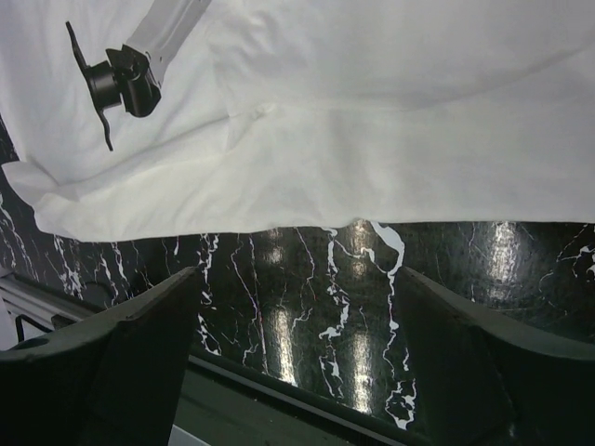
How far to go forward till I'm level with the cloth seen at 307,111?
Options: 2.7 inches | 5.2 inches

5.2 inches

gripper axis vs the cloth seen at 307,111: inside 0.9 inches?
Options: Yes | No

Yes

